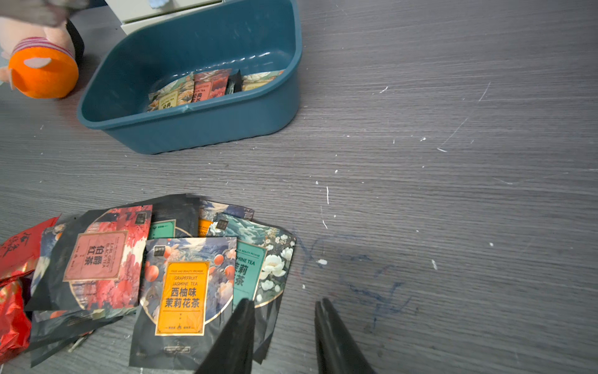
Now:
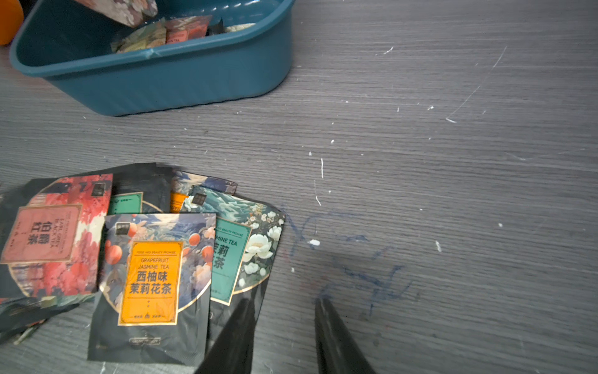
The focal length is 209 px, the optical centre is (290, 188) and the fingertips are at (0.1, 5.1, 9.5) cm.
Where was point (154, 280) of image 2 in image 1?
[185, 295]
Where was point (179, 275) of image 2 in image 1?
[206, 291]
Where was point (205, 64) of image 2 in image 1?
[228, 113]
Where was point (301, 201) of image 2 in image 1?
[309, 225]
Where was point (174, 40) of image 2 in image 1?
[201, 90]
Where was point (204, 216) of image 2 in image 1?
[226, 239]
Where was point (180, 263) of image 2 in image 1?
[206, 280]
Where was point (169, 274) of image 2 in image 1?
[197, 290]
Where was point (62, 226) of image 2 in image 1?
[112, 250]
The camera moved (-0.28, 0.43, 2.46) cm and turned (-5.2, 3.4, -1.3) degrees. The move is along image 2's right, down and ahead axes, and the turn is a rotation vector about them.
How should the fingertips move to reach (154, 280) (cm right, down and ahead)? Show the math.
Match in image 1: (185, 295)
Lens distortion: small
Without the rotation = (185, 295) rotated by (5.2, -3.4, 1.3) degrees = (172, 273)
Shift in x = 172 − 154 = 18 px
Pixels from centre = 172 − 290 = -118 px
Depth = (focal length × move right − pixels from centre × move ahead) ÷ shift = (209 × (-0.28) − (-118) × 2.46) ÷ 18 = (-58.52 − (-290.28)) ÷ 18 = 231.76 ÷ 18 = 12.9 cm
Right of the camera ≈ -8.4 cm
Down from the camera ≈ 5.3 cm
Offset = (right, down, depth) − fingertips = (-8.4, 5.3, 12.9) − (0.1, 5.1, 9.5) = (-8.5, 0.2, 3.4) cm
Between the fingers? no
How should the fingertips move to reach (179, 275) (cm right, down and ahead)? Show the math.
Match in image 1: (206, 291)
Lens distortion: small
Without the rotation = (206, 291) rotated by (5.2, -3.4, 1.3) degrees = (193, 269)
Shift in x = 193 − 179 = 14 px
Pixels from centre = 193 − 290 = -97 px
Depth = (focal length × move right − pixels from centre × move ahead) ÷ shift = (209 × (-0.28) − (-97) × 2.46) ÷ 14 = (-58.52 − (-238.62)) ÷ 14 = 180.1 ÷ 14 = 12.9 cm
Right of the camera ≈ -6.9 cm
Down from the camera ≈ 5.0 cm
Offset = (right, down, depth) − fingertips = (-6.9, 5.0, 12.9) − (0.1, 5.1, 9.5) = (-7.0, -0.1, 3.4) cm
Between the fingers? no
